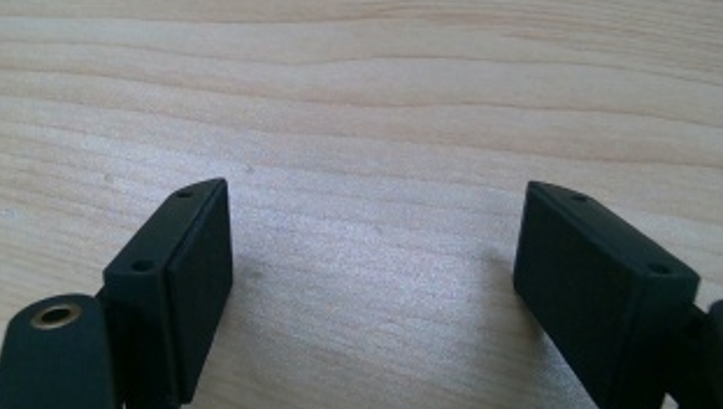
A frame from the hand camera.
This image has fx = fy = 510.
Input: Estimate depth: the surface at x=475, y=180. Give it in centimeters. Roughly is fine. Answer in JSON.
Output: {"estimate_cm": 12}
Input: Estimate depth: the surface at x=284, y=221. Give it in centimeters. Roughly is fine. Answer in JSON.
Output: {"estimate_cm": 11}
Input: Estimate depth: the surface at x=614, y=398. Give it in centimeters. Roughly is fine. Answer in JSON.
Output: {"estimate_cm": 7}
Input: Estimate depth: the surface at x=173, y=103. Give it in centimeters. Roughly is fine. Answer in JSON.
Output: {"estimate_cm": 13}
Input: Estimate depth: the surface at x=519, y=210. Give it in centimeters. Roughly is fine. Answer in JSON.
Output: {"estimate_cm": 12}
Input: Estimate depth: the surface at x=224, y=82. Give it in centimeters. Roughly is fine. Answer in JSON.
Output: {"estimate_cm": 13}
